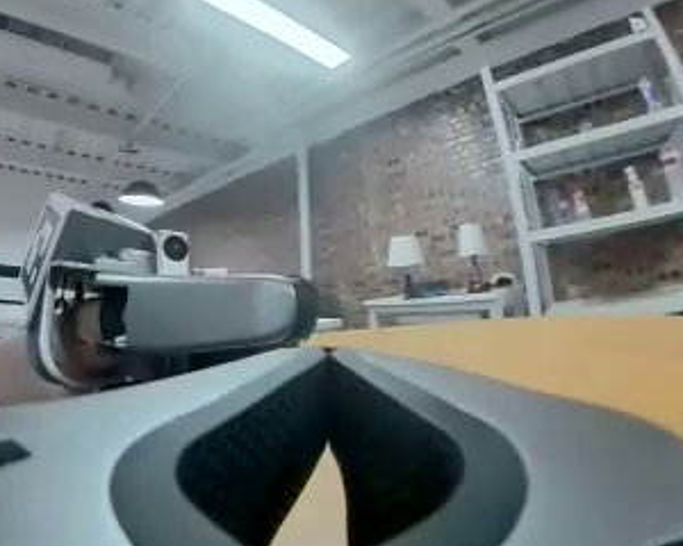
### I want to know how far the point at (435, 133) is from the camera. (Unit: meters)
2.45 m

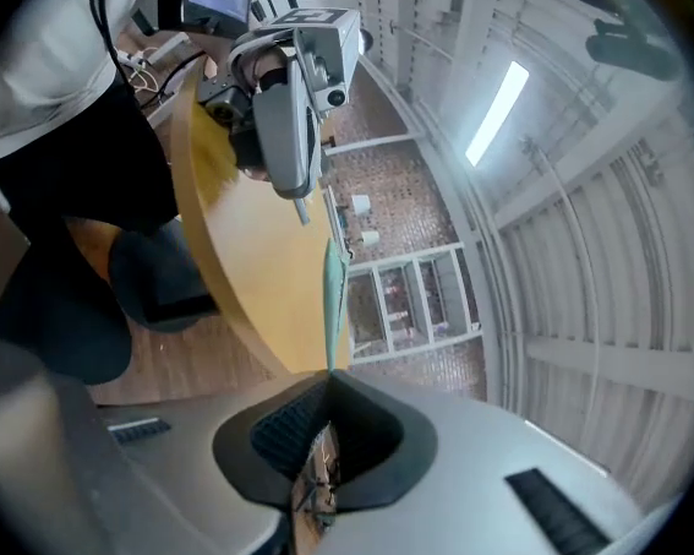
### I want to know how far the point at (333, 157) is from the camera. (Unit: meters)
2.72 m

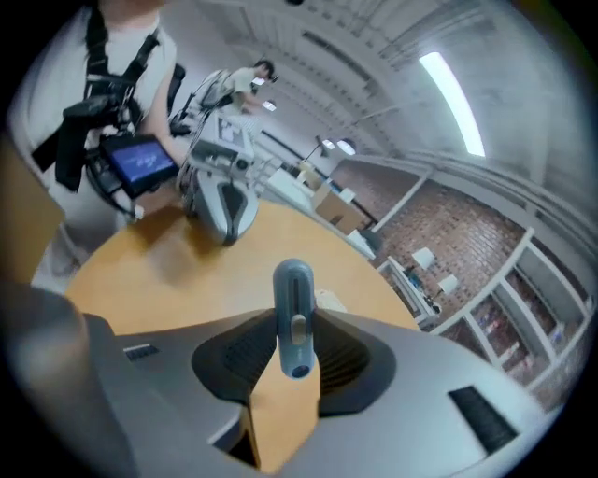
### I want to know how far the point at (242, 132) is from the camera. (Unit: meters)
0.19 m

